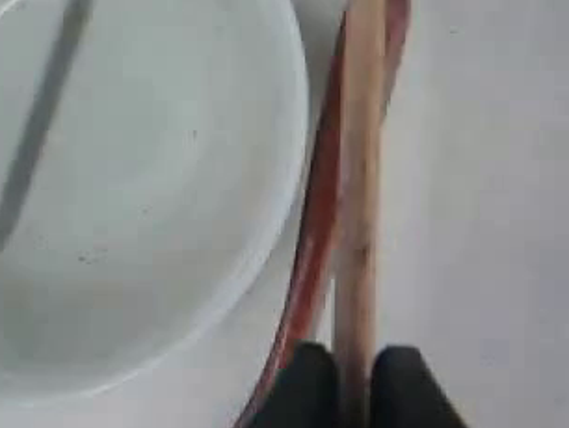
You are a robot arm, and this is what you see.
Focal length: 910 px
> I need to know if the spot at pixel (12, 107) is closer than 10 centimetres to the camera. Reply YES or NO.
NO
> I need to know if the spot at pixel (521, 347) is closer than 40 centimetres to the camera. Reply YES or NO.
YES
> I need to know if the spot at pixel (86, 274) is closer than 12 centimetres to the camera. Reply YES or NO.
NO
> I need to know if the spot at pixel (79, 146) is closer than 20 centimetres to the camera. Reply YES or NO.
NO
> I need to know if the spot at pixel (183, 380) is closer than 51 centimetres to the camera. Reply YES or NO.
YES
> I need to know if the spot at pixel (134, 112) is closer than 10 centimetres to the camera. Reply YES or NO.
NO
